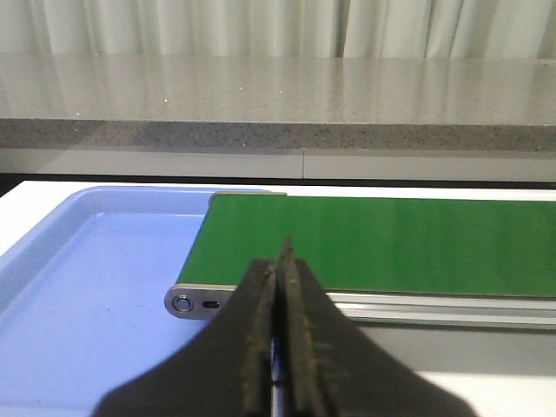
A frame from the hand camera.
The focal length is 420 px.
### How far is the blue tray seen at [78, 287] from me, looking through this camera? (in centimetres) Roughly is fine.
41

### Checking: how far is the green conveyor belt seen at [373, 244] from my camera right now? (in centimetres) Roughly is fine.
35

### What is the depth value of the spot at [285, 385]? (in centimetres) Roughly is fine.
9

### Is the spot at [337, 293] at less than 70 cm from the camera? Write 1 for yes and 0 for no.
1

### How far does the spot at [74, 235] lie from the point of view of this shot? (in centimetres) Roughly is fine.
49

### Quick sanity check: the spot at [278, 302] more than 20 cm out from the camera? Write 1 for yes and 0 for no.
0

